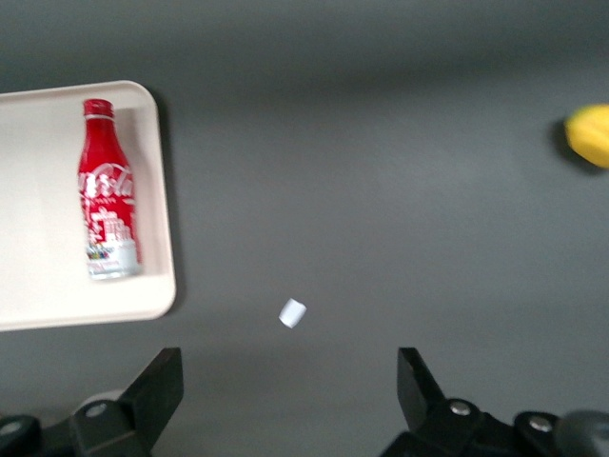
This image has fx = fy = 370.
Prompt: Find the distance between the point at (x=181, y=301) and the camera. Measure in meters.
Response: Approximately 0.422m

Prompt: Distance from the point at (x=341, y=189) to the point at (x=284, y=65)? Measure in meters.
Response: Approximately 0.156m

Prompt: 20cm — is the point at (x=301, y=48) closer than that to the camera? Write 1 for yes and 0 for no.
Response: 0

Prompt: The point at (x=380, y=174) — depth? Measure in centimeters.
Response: Approximately 41.4cm

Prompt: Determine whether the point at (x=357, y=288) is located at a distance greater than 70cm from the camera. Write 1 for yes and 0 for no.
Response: 0

